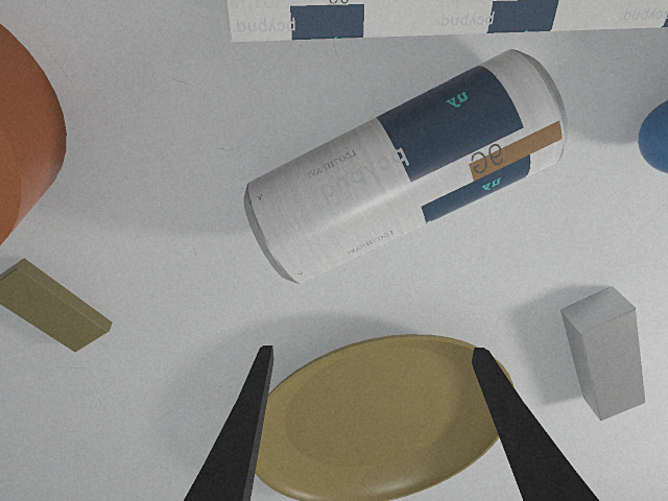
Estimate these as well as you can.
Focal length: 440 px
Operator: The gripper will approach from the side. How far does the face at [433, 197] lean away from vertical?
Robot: about 83 degrees
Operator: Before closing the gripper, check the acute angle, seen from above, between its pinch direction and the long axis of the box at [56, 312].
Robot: about 58 degrees
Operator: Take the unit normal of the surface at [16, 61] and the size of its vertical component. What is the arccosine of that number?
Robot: about 90 degrees
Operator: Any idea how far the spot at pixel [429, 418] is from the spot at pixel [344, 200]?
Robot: about 9.5 in
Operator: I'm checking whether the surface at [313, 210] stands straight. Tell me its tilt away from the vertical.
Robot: about 57 degrees
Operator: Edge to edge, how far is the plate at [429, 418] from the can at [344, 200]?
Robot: about 2.7 in
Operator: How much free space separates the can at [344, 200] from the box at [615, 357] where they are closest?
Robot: about 5.7 in
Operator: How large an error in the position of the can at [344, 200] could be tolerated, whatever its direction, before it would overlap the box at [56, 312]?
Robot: about 4.5 in
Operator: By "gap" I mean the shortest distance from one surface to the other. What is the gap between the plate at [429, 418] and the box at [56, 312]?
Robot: about 4.0 in
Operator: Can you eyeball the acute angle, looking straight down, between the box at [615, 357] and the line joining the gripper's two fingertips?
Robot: about 62 degrees
